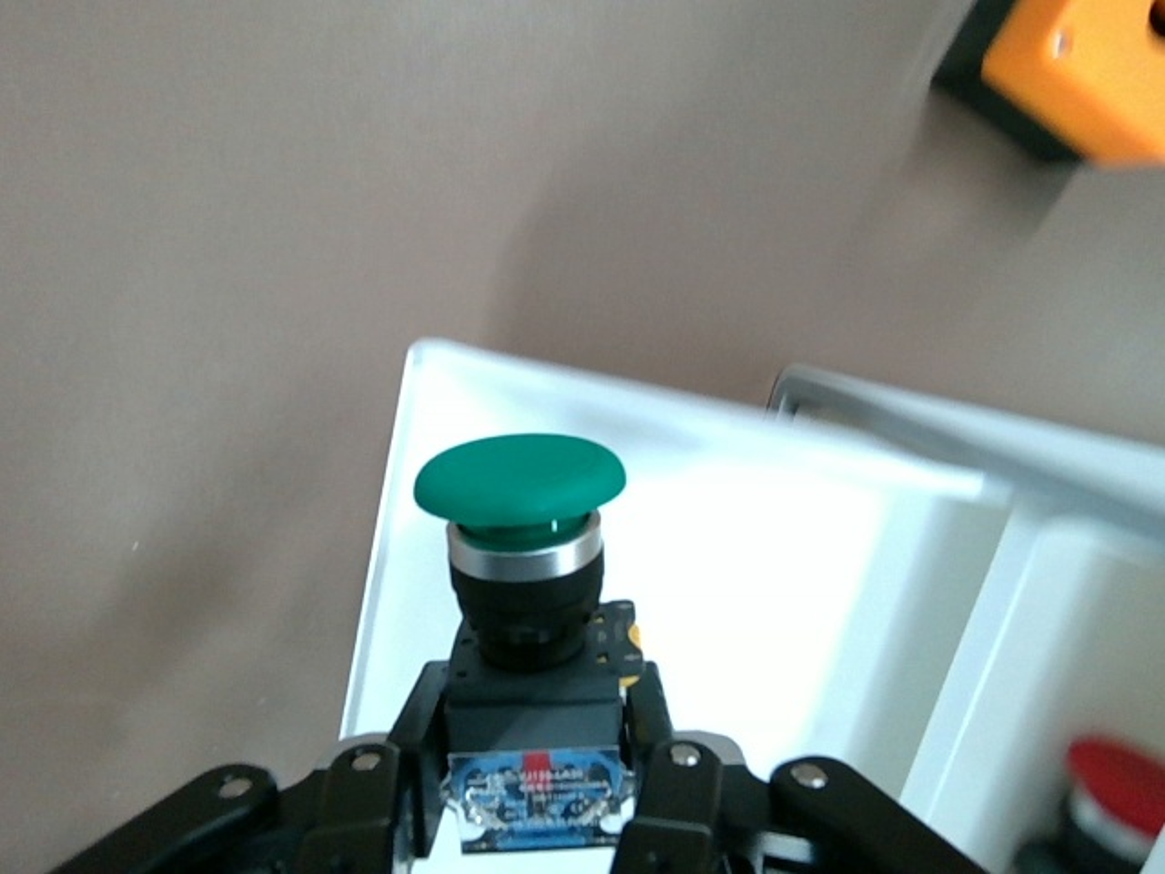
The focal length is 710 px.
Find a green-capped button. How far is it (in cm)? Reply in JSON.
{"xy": [516, 490], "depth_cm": 12.1}
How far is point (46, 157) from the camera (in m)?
0.259
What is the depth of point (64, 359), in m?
0.281
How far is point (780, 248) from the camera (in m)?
0.317
